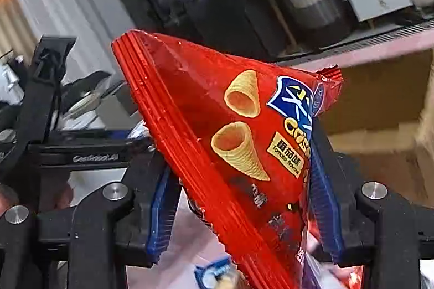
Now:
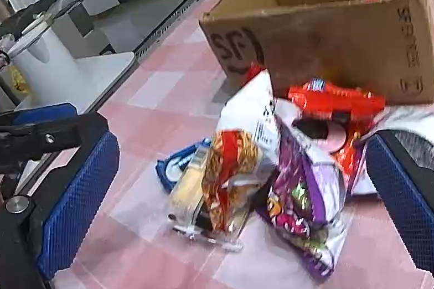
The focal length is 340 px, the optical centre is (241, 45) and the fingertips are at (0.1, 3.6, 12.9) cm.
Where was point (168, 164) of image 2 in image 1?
[205, 272]
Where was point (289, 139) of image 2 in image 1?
[305, 269]
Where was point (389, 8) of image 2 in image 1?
[399, 157]
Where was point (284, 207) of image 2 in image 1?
out of view
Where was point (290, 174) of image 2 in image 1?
out of view
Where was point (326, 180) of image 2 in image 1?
out of view
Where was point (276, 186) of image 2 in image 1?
out of view
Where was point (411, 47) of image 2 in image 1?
[420, 186]
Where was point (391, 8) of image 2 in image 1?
[401, 157]
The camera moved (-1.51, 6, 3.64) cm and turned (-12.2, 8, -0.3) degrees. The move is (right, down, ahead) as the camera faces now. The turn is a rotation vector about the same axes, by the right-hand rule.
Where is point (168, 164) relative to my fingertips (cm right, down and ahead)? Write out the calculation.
Same point in image 1: (205, 272)
Lens distortion: too large to triangulate
Estimated depth: about 29.7 cm
Right of the camera: about -6.8 cm
Down from the camera: about 11.1 cm
From the fingertips = (right, down, depth) - fingertips = (-6.8, 11.1, 29.7) - (0.1, 3.6, 12.9) = (-6.9, 7.5, 16.8) cm
Between the fingers? no
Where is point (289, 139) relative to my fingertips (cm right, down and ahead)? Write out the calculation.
Same point in image 1: (305, 269)
Lens distortion: too large to triangulate
Estimated depth: about 20.3 cm
Right of the camera: about 2.9 cm
Down from the camera: about 5.8 cm
From the fingertips = (right, down, depth) - fingertips = (2.9, 5.8, 20.3) - (0.1, 3.6, 12.9) = (2.8, 2.2, 7.4) cm
Between the fingers? no
